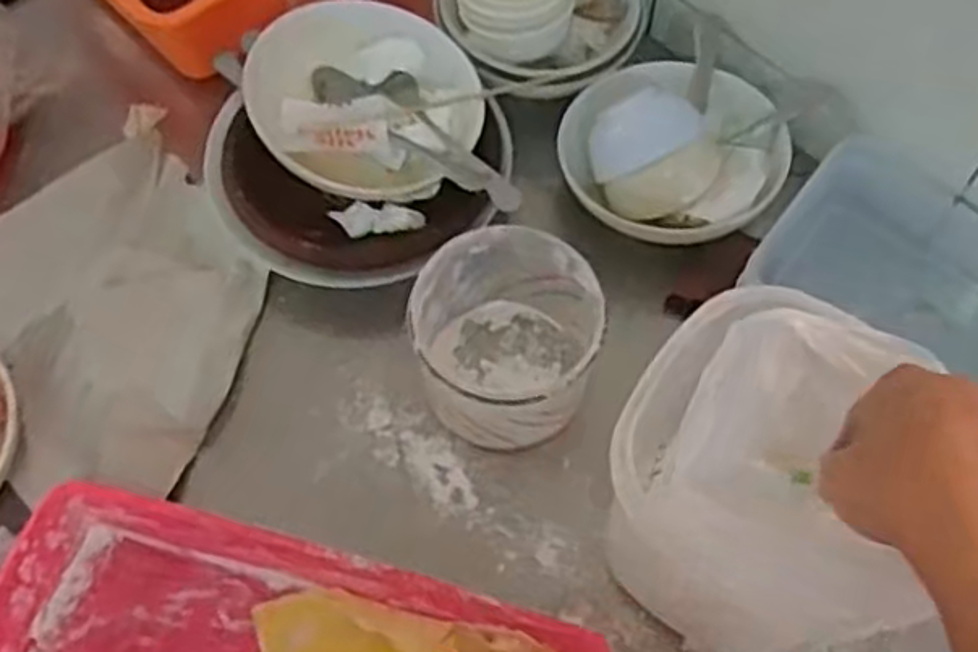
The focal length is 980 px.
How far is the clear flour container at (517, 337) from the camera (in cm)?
66.1
